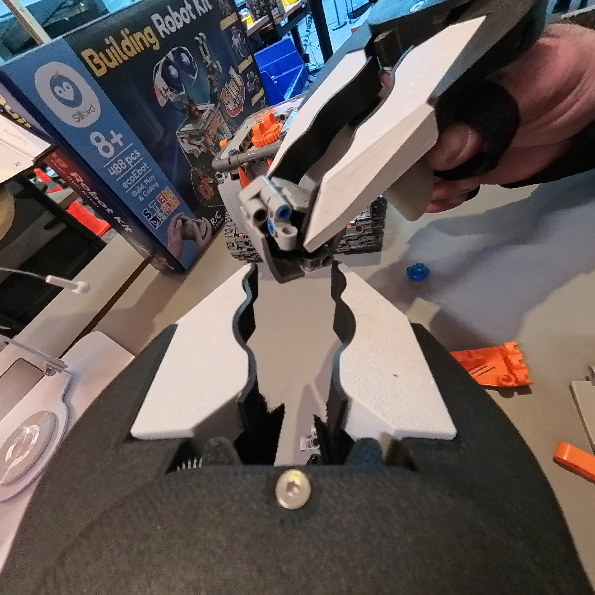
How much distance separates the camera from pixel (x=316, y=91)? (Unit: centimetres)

14.7 centimetres

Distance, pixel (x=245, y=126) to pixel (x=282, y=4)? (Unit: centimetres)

324.8 centimetres

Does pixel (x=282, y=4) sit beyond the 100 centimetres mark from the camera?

yep

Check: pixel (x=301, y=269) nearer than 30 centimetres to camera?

yep

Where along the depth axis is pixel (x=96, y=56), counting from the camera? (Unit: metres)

0.245 metres

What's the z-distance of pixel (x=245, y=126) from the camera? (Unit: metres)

0.259 metres

